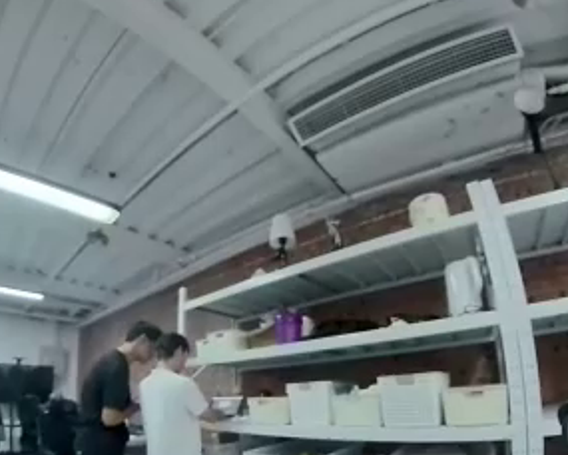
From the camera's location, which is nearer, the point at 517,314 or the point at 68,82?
the point at 517,314

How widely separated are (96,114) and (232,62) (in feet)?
3.090

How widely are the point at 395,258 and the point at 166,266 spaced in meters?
2.978

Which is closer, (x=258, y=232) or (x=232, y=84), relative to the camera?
(x=232, y=84)

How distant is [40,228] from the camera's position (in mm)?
2805

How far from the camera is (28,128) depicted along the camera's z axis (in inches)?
70.26

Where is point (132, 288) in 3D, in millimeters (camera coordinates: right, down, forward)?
(-2330, 825, 4274)

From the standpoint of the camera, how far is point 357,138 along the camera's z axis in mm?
1836

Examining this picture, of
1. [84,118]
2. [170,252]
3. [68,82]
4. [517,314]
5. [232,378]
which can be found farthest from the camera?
[170,252]

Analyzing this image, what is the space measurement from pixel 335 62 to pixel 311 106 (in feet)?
1.021

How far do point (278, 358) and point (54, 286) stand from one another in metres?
4.131

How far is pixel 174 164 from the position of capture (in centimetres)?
240.7

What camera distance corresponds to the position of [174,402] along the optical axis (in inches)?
50.89

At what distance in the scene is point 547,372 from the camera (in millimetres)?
1215

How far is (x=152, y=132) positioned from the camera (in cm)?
208.3

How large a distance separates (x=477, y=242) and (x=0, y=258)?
4975 millimetres

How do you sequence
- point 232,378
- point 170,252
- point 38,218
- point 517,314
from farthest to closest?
point 170,252 > point 38,218 > point 232,378 > point 517,314

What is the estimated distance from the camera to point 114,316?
4.339 metres

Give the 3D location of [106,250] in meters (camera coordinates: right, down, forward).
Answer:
(-2.159, 0.171, 3.412)

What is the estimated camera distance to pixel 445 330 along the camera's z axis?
1051mm

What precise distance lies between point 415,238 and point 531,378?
29.11 inches

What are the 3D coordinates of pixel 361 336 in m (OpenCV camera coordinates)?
(0.351, 0.462, 1.247)
